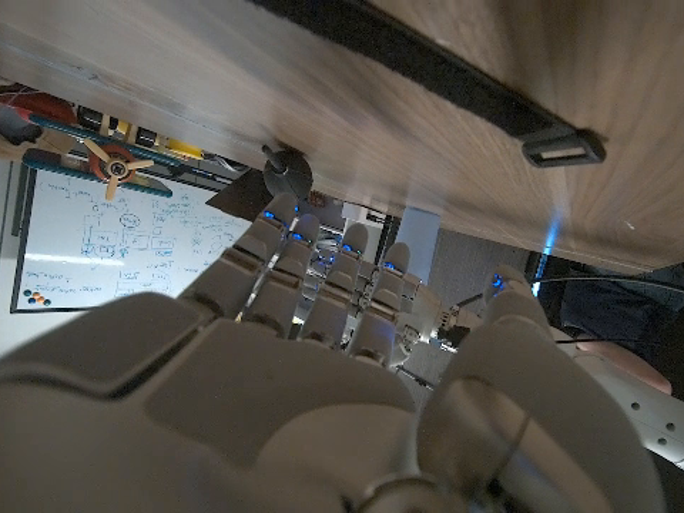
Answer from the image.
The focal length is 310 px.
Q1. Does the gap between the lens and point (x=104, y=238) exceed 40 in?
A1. Yes

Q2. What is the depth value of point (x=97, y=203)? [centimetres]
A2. 180.6 cm

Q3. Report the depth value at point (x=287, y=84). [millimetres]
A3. 163 mm

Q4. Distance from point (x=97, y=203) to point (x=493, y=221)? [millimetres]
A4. 2026 mm

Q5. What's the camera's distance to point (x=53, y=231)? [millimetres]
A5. 1729 mm

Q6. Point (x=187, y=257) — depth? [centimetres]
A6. 215.1 cm

